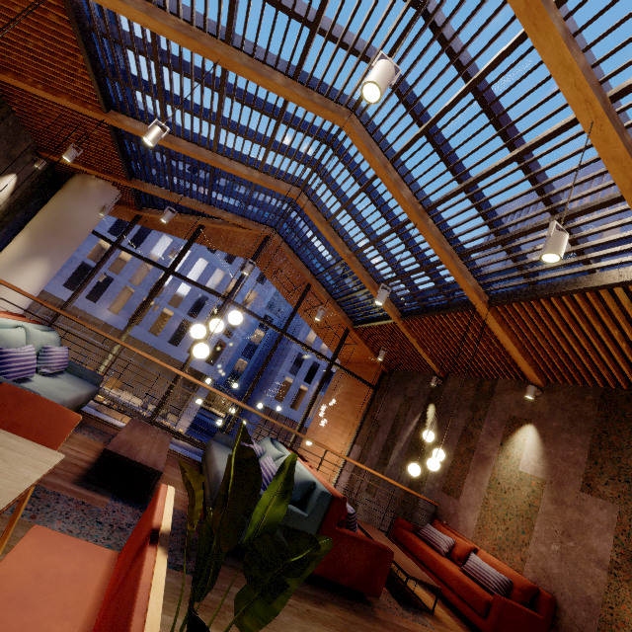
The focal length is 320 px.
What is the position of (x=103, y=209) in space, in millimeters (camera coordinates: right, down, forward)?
(-5751, -2869, 8539)

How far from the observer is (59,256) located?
883 cm

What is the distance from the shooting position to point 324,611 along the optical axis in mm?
2939

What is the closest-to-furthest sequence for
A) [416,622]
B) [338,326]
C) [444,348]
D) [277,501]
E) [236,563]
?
[277,501]
[236,563]
[416,622]
[444,348]
[338,326]

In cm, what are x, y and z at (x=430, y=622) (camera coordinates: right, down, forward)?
(140, 378, 389)

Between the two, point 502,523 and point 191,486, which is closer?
point 191,486

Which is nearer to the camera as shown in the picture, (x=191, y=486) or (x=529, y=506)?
(x=191, y=486)

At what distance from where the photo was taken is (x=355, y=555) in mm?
3469

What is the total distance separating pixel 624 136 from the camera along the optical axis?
320 centimetres

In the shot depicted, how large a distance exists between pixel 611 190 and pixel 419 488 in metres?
25.3

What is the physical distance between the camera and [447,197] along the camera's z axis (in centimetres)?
516

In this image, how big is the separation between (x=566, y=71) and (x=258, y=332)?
203ft

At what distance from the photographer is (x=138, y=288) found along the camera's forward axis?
99.1 ft

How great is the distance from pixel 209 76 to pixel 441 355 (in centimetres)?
780

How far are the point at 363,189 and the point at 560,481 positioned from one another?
6.22 metres

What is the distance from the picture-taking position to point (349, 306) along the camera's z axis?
10320 millimetres

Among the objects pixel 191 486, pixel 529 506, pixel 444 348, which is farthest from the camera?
pixel 444 348

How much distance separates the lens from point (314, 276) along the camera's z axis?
421 inches

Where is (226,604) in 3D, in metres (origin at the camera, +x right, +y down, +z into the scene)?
(-0.67, 2.16, 2.36)

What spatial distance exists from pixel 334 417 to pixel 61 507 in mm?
11023

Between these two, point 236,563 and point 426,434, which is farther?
point 426,434

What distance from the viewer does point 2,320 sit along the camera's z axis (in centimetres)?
333

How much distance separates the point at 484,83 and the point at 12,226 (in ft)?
38.5
